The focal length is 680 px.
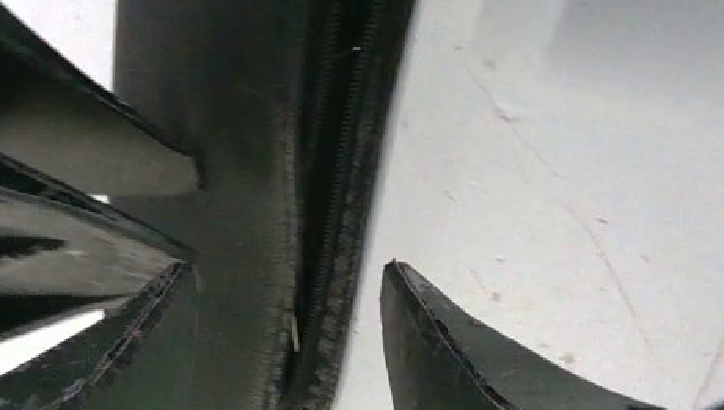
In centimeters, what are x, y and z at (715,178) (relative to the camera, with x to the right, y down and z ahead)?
(7.9, -0.6, 16.0)

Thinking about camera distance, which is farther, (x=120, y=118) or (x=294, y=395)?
(x=294, y=395)

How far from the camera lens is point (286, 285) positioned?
0.212m

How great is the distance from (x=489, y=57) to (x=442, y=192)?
4.0 cm

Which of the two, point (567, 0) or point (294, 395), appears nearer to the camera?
point (567, 0)

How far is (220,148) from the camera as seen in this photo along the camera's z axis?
0.207 metres

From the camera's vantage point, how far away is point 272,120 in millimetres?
195

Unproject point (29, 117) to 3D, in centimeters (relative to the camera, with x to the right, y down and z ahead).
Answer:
(-9.1, -2.4, 17.6)

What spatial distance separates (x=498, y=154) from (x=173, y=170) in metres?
0.094

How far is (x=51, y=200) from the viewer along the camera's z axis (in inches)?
5.48

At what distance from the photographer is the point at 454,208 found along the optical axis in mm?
195

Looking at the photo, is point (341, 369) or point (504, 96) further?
point (341, 369)

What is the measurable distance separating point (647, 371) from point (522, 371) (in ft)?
0.349

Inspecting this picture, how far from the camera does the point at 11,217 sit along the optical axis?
13.7cm

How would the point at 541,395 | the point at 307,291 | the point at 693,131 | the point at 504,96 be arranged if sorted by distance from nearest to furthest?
the point at 541,395 < the point at 693,131 < the point at 504,96 < the point at 307,291

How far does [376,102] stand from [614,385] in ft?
0.323

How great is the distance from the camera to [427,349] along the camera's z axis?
0.100m

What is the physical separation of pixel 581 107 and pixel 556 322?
58 mm

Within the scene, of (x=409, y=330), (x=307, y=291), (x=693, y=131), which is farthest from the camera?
(x=307, y=291)

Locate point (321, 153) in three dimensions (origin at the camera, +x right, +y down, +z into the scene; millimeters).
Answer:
(-13, -16, 203)

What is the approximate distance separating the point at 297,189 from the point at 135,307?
0.099 metres

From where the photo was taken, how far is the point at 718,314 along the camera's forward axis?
166 mm

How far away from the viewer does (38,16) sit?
27.9 centimetres
